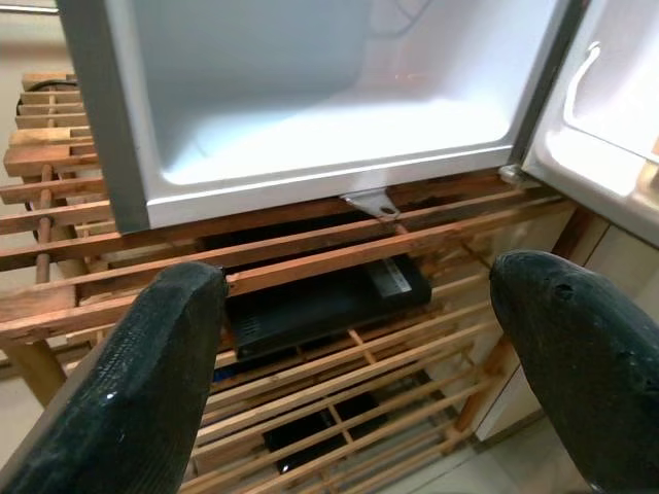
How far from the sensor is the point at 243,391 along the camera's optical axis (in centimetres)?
42.3

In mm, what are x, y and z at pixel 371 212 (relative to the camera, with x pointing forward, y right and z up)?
(363, 38, 25)

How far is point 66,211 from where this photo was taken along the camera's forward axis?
0.327m

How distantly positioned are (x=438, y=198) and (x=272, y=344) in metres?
0.233

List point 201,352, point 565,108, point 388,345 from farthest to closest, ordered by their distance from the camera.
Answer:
1. point 388,345
2. point 565,108
3. point 201,352

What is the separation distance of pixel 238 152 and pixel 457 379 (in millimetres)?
515

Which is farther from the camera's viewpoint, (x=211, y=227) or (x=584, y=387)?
(x=211, y=227)

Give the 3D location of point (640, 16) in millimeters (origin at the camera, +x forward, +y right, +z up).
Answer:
(322, 244, 175)

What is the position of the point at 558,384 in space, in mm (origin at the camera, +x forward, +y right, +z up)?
(77, 43, -27)

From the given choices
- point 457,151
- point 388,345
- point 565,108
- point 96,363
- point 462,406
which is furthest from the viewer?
point 462,406

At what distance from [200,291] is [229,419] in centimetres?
38.3

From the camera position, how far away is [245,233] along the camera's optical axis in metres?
0.354

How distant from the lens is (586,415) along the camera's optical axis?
7.0 cm

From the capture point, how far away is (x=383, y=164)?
384 millimetres

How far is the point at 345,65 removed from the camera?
52.9 cm

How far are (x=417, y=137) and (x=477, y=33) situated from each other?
0.498 feet

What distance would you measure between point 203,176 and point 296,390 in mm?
265

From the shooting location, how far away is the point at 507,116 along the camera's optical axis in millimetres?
450

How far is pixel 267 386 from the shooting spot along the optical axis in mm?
434

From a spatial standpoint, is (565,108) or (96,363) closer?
(96,363)

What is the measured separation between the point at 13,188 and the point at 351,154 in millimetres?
292

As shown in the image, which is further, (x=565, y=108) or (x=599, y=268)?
(x=599, y=268)

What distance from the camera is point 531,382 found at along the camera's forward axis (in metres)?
0.086
